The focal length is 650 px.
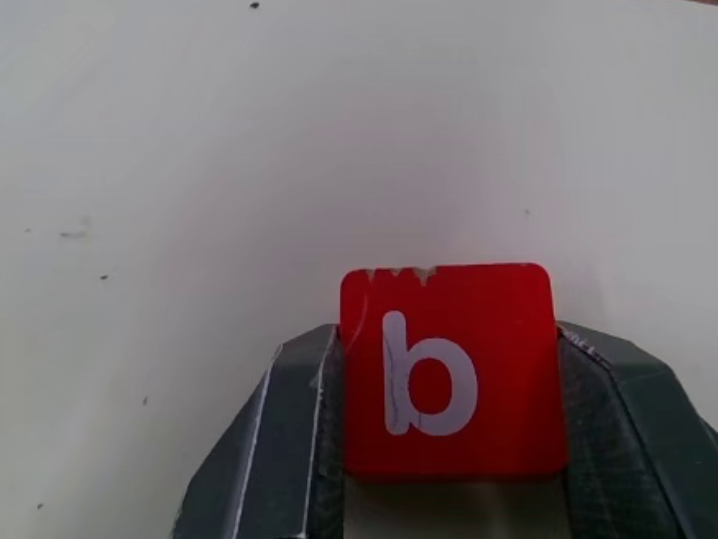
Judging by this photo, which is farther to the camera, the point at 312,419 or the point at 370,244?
the point at 370,244

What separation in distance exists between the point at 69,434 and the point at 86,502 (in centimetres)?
1.2

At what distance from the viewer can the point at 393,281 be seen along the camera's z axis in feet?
0.335

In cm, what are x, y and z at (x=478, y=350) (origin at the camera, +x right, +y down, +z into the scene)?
(1.8, 1.2, 9.6)

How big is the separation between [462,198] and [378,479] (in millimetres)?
56

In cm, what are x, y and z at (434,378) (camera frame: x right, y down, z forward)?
(1.1, 1.6, 9.4)

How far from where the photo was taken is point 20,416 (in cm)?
10.6

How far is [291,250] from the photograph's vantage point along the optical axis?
0.391ft

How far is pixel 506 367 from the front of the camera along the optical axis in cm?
9.5

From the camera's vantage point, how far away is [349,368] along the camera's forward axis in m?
0.096

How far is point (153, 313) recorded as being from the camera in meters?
0.114

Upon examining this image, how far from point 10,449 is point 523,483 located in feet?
0.270

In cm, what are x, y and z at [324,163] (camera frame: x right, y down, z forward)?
(-0.7, -2.1, 12.8)

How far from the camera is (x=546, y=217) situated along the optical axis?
0.121 meters

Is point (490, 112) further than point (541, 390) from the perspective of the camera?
Yes

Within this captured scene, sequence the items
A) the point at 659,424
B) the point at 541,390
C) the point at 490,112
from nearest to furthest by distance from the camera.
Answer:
the point at 659,424 < the point at 541,390 < the point at 490,112

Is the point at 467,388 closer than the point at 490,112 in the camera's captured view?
Yes

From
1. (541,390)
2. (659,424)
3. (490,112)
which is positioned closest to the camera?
(659,424)

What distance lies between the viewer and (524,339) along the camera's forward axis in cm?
9.6

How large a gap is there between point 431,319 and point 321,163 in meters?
0.045

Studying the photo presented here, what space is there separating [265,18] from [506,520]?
0.381 ft

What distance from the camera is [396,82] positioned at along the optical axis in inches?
5.43

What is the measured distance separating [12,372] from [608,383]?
0.096 m
